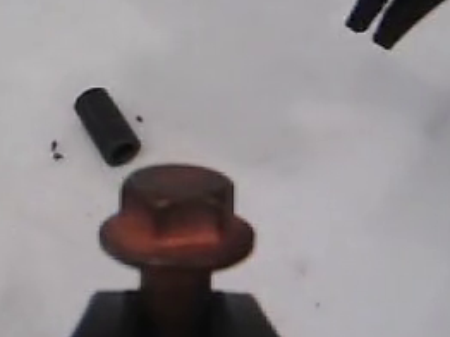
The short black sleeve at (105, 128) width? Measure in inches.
0.7 in
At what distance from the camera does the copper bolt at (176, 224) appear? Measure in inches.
4.0 in
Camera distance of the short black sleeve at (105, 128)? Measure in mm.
358 mm
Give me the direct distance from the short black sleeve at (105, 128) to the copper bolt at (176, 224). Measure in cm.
25.9 cm
